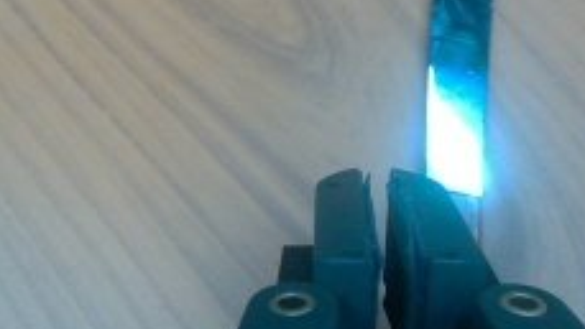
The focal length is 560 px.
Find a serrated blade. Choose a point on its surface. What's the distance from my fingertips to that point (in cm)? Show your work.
Where the fingertips would meet: at (374, 236), depth ≈ 11.2 cm
Serrated blade: at (458, 75), depth ≈ 13.7 cm
Forward = object depth - fingertip depth = 13.7 - 11.2 = 2.5 cm
Right of the fingertips ≈ 2.3 cm
Down from the fingertips ≈ -3.8 cm
Distance = √(forward² + right² + down²) = √(2.5² + 2.3² + (-3.8)²) = 5.1 cm
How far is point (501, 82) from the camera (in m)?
0.137
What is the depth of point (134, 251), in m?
0.122
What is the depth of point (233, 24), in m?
0.141
